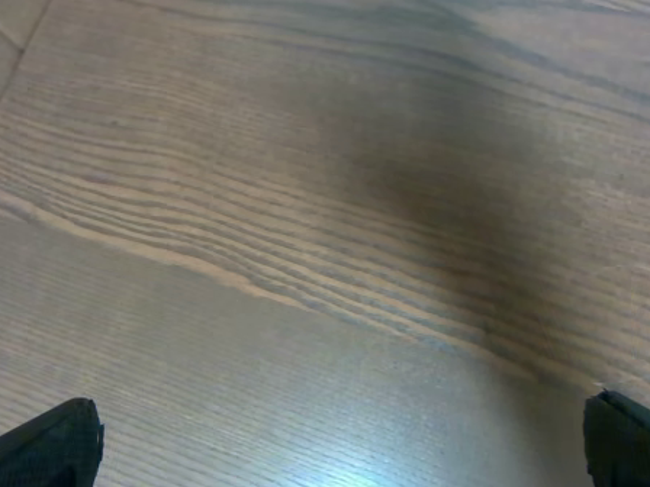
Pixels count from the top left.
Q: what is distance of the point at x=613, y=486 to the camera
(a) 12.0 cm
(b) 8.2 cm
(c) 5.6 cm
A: b
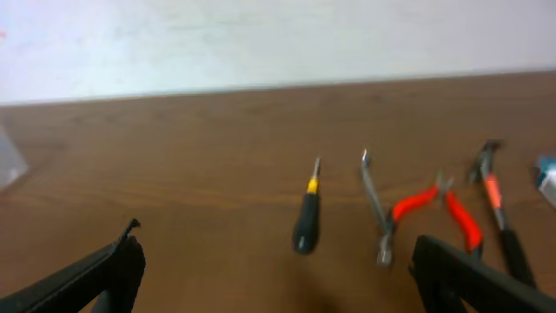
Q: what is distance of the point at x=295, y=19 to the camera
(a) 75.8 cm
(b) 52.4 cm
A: b
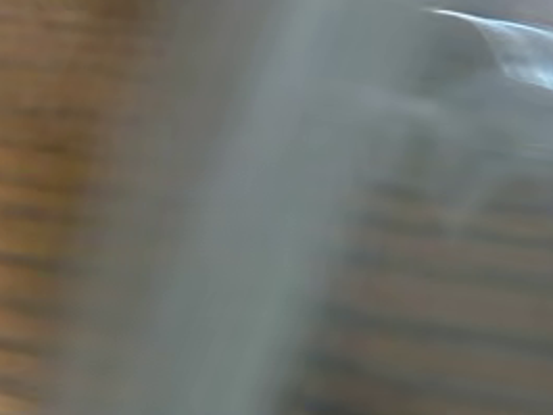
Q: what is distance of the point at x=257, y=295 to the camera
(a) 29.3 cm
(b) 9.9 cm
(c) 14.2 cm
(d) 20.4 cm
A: c
